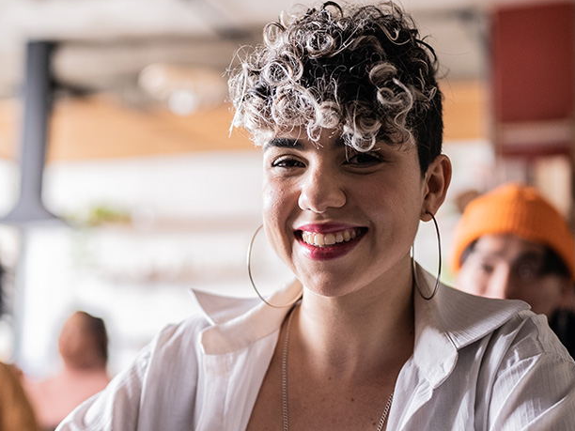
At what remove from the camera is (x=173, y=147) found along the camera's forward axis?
12.9m

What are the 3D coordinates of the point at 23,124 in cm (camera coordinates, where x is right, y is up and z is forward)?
(-233, 81, 862)

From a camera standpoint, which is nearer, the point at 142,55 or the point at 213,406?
the point at 213,406

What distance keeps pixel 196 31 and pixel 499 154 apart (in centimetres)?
278

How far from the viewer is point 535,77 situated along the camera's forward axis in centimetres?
760

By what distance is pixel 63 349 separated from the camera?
5161 mm

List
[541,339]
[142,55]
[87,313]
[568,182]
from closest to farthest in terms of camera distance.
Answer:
1. [541,339]
2. [87,313]
3. [568,182]
4. [142,55]

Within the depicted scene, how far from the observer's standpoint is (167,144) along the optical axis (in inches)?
500

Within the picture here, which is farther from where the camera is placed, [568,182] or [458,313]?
[568,182]

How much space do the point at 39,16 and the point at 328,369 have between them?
6.97m

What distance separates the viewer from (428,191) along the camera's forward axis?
65.5 inches

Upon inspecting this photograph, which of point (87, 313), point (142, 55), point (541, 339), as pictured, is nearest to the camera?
point (541, 339)

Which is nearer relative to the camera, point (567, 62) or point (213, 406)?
point (213, 406)

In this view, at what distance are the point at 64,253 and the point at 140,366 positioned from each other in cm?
1235

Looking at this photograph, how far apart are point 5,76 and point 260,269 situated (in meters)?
4.48

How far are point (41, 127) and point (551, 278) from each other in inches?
259

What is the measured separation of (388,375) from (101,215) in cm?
906

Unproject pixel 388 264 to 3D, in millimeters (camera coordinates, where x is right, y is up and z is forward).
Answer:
(156, -76, 1556)

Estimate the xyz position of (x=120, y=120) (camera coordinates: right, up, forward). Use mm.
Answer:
(-1933, 1101, 11359)

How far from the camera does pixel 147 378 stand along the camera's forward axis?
167cm

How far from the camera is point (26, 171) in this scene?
8532mm

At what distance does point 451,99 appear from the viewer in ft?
5.57

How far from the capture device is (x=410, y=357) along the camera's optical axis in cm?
162
